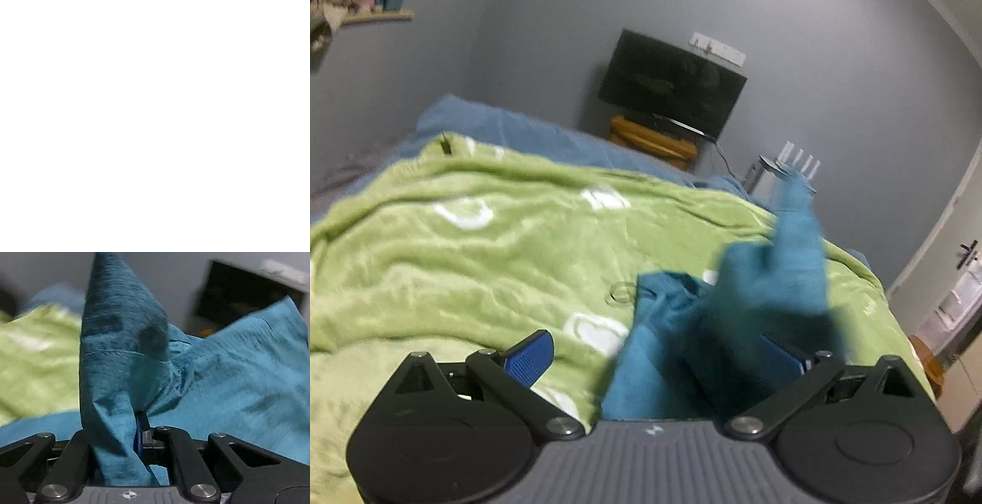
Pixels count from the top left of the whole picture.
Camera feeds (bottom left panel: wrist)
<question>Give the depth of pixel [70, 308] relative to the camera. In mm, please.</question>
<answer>Depth: 970 mm.</answer>
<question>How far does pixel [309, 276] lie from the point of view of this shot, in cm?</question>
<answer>That's 162.5 cm.</answer>
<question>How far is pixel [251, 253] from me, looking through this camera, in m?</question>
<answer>Around 1.828 m.</answer>
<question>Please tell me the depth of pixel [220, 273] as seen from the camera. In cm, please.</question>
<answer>Looks like 186.4 cm.</answer>
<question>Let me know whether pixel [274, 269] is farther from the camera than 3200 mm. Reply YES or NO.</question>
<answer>NO.</answer>
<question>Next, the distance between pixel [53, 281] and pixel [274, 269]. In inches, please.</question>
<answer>roughly 76.9 in</answer>
